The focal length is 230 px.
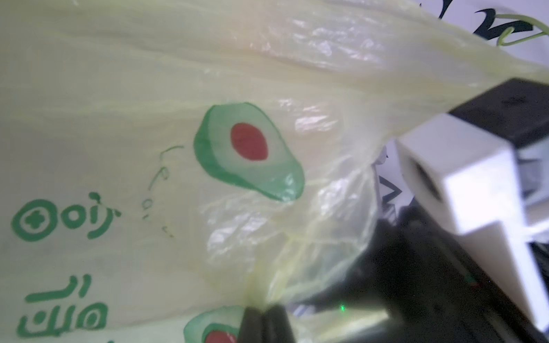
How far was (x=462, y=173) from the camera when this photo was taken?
0.071 metres

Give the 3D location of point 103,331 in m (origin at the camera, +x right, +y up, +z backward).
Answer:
(-0.090, -0.078, -0.117)

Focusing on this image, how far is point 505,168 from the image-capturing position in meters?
0.070

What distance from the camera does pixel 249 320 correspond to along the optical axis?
0.074 metres

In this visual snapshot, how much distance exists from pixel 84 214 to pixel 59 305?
0.141ft

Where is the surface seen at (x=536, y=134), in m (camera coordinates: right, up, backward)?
(0.070, 0.009, -0.066)

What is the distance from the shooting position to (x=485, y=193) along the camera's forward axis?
73 millimetres

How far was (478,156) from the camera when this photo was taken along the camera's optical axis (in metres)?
0.070

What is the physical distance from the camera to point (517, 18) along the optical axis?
0.460 m

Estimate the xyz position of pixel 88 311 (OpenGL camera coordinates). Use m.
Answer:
(-0.097, -0.068, -0.115)

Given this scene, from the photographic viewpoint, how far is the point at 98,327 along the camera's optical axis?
0.116 metres

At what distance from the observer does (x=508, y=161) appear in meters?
0.070

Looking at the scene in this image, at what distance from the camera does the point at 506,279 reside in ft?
0.320
